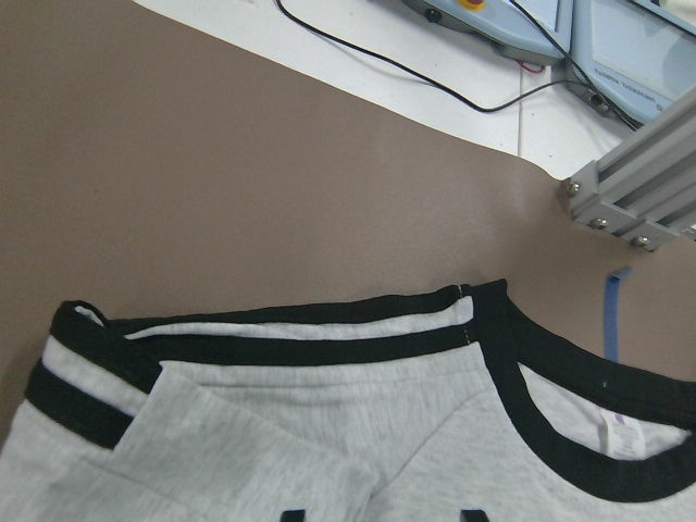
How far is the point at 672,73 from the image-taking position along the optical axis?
0.59 meters

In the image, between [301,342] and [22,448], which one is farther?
[301,342]

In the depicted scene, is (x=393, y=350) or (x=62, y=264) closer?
(x=62, y=264)

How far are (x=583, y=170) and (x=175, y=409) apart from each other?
26.9 centimetres

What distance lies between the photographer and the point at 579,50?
0.55 m

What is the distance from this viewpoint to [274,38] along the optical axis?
1.458ft

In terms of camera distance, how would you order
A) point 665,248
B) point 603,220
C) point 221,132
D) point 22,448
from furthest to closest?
point 665,248 → point 603,220 → point 221,132 → point 22,448

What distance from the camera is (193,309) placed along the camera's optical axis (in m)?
0.22

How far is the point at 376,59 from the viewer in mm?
481

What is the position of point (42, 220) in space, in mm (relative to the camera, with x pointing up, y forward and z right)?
(18, 209, -126)

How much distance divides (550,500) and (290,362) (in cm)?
13.8

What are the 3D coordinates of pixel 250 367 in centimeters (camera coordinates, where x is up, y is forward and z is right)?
(-4.3, 20.9, -4.0)

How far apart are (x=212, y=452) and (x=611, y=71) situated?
1.867 feet

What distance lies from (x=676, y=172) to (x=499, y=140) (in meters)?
0.24

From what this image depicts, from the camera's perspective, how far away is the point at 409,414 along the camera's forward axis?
8.97 inches

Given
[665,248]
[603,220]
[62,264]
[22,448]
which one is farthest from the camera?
[665,248]

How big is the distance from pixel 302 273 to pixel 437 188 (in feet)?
0.33

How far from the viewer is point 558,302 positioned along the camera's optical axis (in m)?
0.29

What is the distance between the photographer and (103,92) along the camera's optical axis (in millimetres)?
243

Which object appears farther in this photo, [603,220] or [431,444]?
[603,220]

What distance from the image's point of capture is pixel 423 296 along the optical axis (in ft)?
0.84

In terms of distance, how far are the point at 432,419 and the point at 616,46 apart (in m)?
0.54

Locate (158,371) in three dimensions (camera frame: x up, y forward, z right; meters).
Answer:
(-0.037, 0.172, -0.065)
